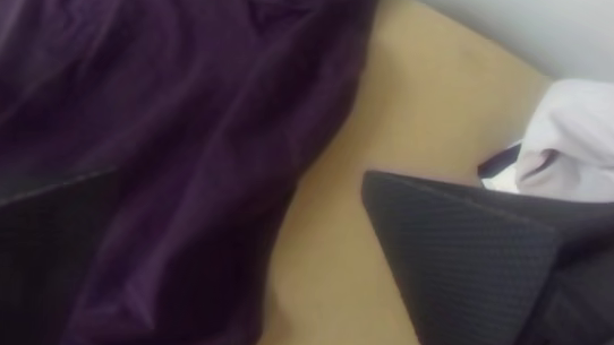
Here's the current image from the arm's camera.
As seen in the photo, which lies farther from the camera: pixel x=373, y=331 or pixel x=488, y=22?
Pixel x=488, y=22.
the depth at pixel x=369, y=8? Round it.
0.38 m.
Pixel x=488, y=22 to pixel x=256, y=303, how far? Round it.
0.48 m.
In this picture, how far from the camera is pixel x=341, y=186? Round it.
0.33 m.
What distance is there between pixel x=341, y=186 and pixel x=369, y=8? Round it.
0.19 m.
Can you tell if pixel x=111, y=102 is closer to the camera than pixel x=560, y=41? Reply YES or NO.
YES.
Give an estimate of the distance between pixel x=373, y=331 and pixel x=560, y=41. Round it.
0.46 m.
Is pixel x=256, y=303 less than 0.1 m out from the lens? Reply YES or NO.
NO.
